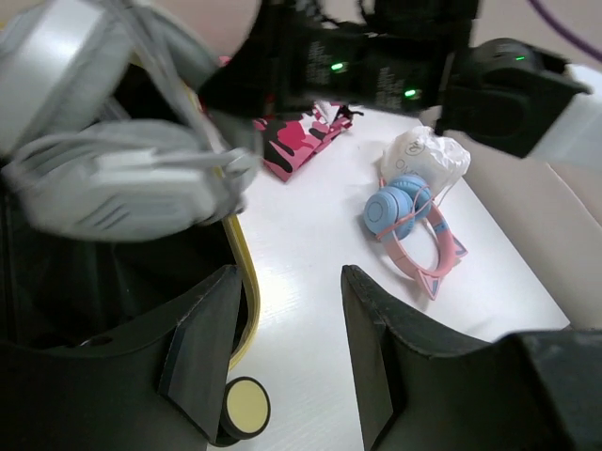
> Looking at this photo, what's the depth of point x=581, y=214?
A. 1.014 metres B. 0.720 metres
B
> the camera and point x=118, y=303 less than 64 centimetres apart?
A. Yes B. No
A
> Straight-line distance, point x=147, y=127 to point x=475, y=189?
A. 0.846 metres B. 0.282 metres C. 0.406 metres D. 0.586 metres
A
